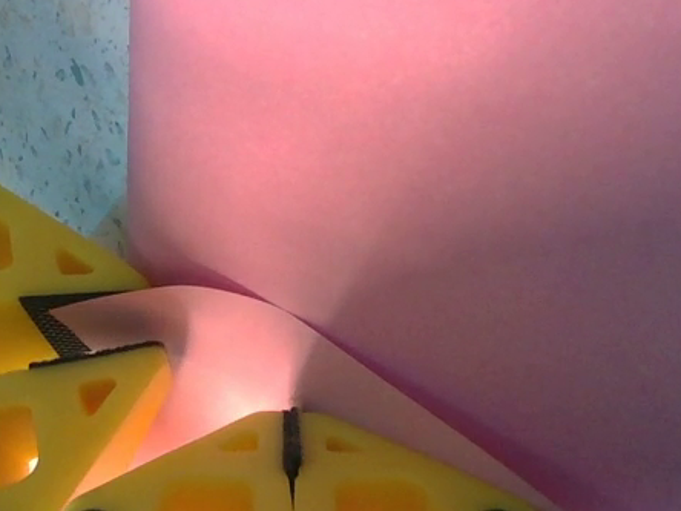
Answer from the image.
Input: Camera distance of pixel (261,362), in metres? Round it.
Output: 0.09
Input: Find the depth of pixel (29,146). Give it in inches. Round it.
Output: 5
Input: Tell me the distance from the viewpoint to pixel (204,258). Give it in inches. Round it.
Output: 4
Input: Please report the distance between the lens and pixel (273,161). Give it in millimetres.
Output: 80
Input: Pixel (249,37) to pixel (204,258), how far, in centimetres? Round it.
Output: 4
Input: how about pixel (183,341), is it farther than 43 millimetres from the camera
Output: yes
